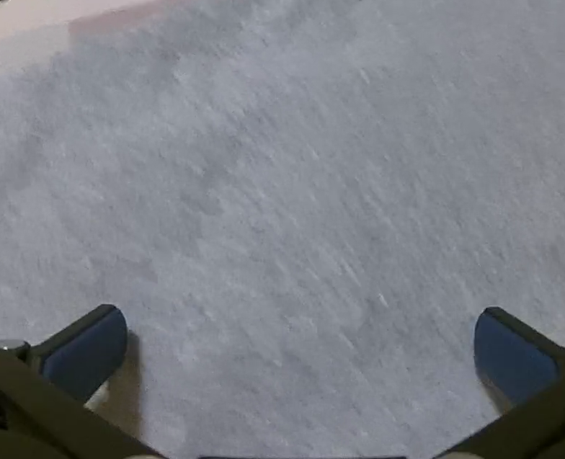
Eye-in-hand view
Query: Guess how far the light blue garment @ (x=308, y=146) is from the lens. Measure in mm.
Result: 193 mm
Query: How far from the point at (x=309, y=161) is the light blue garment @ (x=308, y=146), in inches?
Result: 0.3 in
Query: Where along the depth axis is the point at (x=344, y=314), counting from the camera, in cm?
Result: 15.8 cm
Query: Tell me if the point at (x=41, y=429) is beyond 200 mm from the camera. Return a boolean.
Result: false
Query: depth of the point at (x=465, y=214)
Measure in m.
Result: 0.177 m
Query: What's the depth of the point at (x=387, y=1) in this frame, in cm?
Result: 24.4 cm
